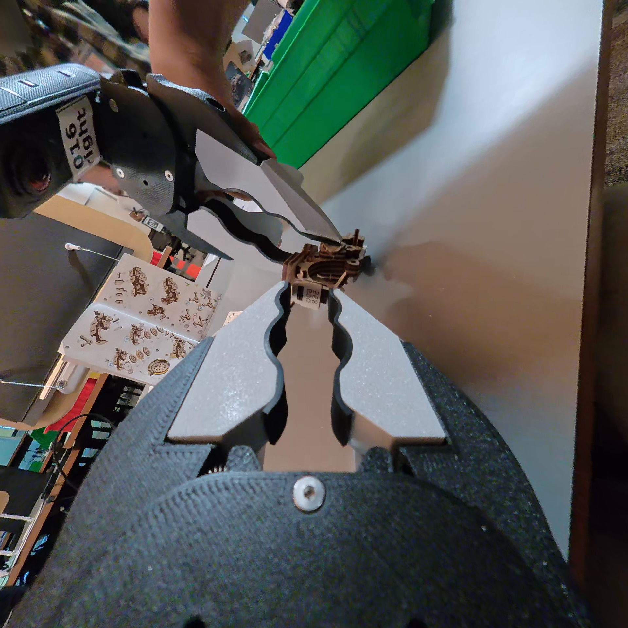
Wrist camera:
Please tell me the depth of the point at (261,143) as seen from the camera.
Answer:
17 cm
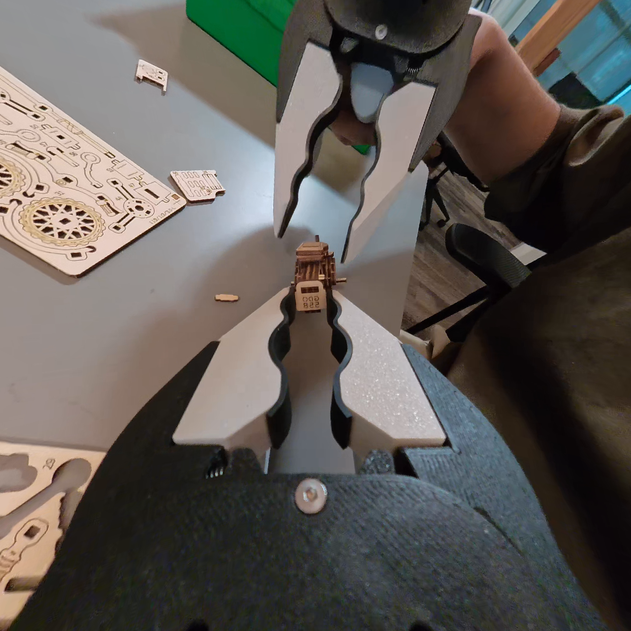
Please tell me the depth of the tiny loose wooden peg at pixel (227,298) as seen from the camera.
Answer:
17 cm
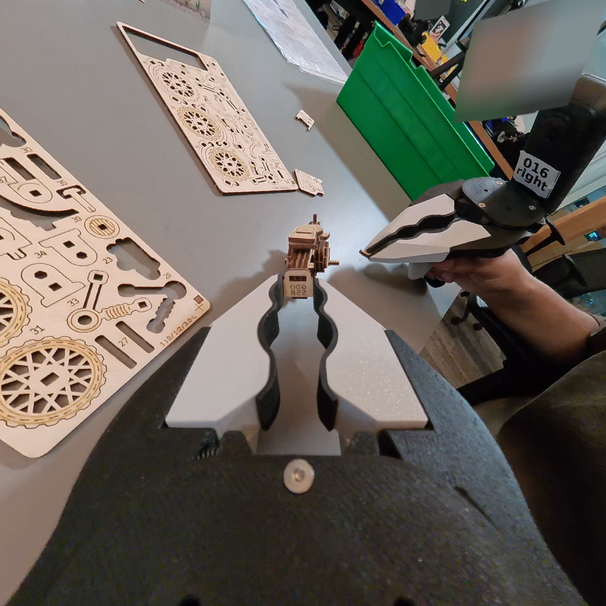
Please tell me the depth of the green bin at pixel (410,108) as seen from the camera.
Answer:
38 cm
